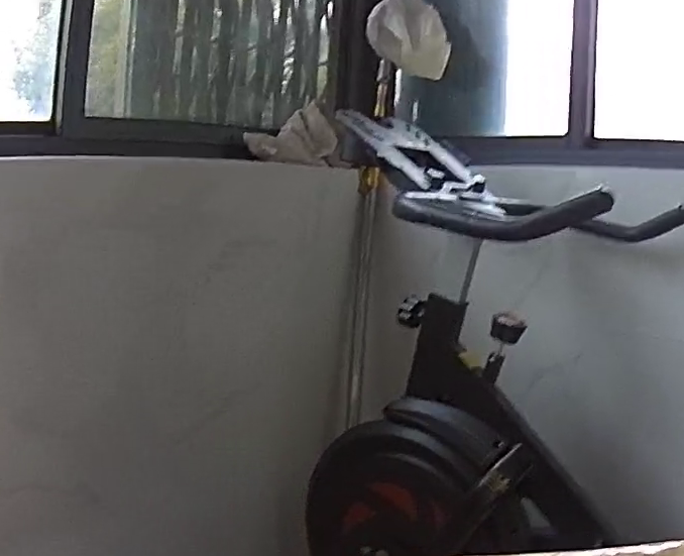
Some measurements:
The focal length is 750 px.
| depth reading for the point at (239, 435) | 1.3 m |
| the point at (195, 263) observed depth | 1.3 m |
| the point at (39, 8)-to-point at (307, 319) depth gap | 0.3 m |
| depth of the point at (192, 360) | 1.3 m |
| d(the point at (192, 360), the point at (39, 8)) | 0.7 m |
| the point at (233, 219) z-depth | 1.3 m |
